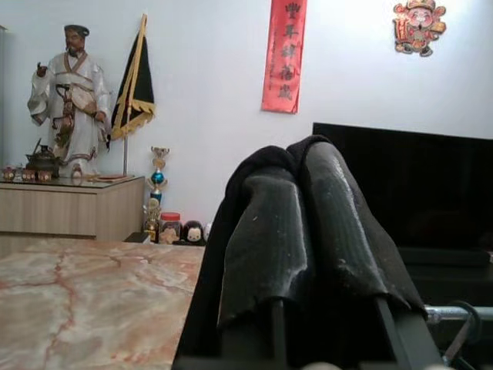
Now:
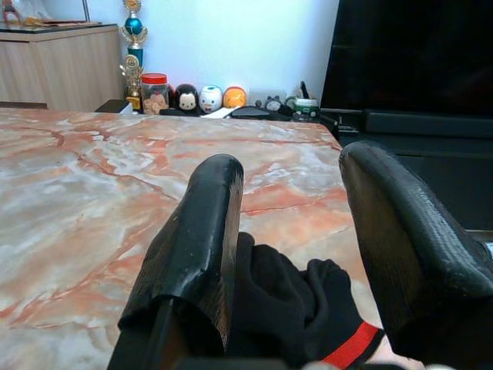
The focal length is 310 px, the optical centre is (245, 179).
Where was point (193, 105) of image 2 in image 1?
[199, 237]
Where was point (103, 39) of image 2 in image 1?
[135, 188]
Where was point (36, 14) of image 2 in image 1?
[91, 171]
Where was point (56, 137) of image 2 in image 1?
[114, 260]
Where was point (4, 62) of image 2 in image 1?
[74, 206]
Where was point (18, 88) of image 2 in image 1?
[78, 225]
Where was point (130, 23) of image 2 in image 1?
[155, 176]
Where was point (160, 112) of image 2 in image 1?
[173, 243]
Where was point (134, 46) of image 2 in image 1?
[156, 192]
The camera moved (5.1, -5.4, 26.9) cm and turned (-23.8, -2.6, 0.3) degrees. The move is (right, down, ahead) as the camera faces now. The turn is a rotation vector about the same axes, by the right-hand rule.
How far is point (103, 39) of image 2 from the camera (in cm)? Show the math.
In image 1: (135, 188)
Lens distortion: small
Corrected for the turn = (135, 188) rotated by (23.8, 2.6, -0.3) degrees = (143, 54)
Disparity in x = 143 - 103 = 40 px
Pixels from centre = 143 - 245 = -102 px
Depth = (focal length * move right - pixels from centre * move ahead) / disparity = (310 * 5.1 - (-102) * 26.9) / 40 = (1581 - (-2743.8)) / 40 = 4324.8 / 40 = 108.1 cm
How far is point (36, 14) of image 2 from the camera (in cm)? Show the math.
In image 1: (91, 171)
Lens distortion: small
Corrected for the turn = (91, 171) rotated by (23.8, 2.6, -0.3) degrees = (93, 35)
Disparity in x = 93 - 36 = 57 px
Pixels from centre = 93 - 245 = -152 px
Depth = (focal length * move right - pixels from centre * move ahead) / disparity = (310 * 5.1 - (-152) * 26.9) / 57 = (1581 - (-4088.8)) / 57 = 5669.8 / 57 = 99.5 cm
